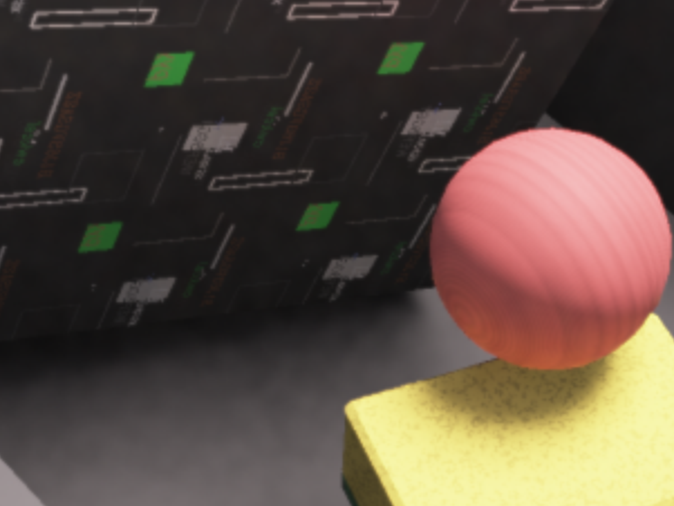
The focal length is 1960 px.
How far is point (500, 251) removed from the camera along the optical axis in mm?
514

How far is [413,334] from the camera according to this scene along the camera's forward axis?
0.71 metres

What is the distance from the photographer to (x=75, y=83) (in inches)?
21.52

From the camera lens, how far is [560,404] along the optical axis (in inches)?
21.57

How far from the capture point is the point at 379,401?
546 mm

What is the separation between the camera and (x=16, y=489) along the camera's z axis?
0.43 metres

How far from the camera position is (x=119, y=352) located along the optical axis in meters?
0.68

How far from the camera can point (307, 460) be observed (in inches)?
26.18

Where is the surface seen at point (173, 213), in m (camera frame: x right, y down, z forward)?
(-0.051, -0.012, 0.617)

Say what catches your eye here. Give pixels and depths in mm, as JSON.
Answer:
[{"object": "box", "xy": [171, 81], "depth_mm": 562}, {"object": "sponge", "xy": [543, 486], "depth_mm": 528}, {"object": "ball", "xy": [549, 249], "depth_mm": 511}]
